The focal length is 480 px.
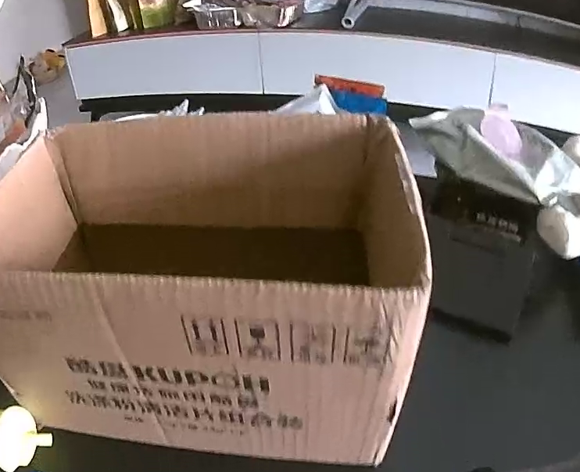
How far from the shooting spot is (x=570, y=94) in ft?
3.759

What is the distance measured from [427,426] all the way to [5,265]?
0.282 metres

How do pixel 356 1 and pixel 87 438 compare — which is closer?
pixel 87 438

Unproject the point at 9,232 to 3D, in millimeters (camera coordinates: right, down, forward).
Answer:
(-168, -9, 256)

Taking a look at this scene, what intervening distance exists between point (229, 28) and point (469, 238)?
1129 millimetres

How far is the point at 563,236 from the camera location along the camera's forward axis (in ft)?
1.149

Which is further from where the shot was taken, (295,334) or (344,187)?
(344,187)

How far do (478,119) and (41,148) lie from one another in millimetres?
345

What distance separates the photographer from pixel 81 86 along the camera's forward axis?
4.825 feet

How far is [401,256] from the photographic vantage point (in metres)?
0.215

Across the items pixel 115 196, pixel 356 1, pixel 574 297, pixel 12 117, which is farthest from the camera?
pixel 356 1

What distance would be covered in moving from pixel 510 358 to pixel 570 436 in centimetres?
7.5

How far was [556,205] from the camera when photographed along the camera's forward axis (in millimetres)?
358

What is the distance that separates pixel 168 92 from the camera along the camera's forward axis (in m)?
1.435

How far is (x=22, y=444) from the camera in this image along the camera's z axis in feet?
0.840

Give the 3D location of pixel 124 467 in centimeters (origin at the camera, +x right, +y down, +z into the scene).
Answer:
(-10.4, 14.2, 26.2)

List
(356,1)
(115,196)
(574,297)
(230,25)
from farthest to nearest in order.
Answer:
(356,1)
(230,25)
(574,297)
(115,196)

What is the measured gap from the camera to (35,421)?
276 millimetres

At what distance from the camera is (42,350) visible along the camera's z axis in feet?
0.700

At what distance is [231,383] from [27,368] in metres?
0.119

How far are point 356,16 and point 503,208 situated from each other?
42.80 inches

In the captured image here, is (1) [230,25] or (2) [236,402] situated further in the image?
(1) [230,25]

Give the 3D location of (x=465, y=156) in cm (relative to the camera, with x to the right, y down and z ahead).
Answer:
(14.7, -7.0, 38.4)
